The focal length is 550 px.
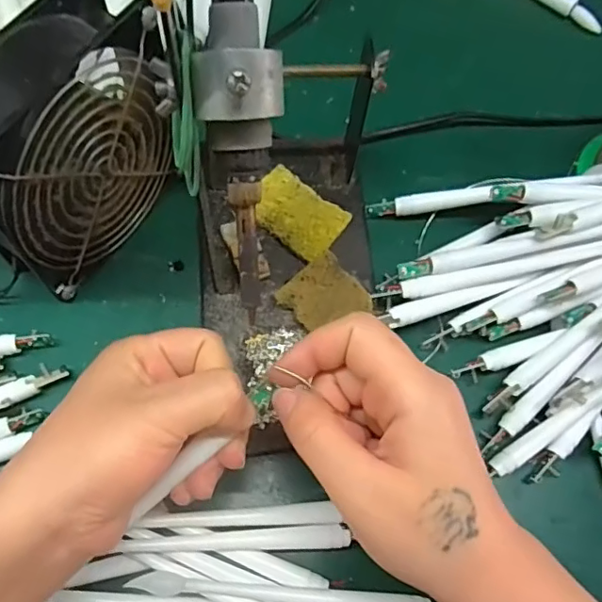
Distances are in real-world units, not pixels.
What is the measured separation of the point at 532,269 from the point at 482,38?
0.192m

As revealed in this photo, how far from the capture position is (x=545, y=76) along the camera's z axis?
0.410 meters

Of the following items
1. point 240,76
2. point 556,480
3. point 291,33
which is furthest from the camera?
point 291,33

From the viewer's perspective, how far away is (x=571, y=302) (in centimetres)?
31.6

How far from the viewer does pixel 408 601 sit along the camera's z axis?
0.253 metres

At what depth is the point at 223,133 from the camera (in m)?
0.195

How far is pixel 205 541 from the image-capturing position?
9.90 inches

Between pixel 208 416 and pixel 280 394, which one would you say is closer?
pixel 208 416

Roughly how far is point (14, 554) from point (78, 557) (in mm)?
25

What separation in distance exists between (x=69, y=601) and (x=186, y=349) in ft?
0.435

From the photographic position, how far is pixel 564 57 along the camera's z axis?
41.3 cm

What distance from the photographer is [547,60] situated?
412 mm

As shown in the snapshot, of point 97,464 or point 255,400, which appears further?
point 255,400

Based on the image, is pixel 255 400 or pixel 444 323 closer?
pixel 255 400

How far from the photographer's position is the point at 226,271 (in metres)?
0.319

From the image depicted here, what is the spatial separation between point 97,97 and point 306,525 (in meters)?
0.224

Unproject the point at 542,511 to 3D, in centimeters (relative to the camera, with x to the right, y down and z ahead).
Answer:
(12.7, 11.2, 28.9)

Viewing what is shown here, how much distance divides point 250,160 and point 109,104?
0.098 meters

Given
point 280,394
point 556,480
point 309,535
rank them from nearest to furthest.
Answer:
1. point 280,394
2. point 309,535
3. point 556,480

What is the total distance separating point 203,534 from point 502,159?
294 mm

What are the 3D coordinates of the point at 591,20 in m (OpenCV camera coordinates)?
(0.198, -0.190, 0.416)

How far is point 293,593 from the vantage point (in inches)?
9.81

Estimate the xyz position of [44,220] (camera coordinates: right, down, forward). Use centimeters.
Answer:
(-12.3, -3.8, 26.2)
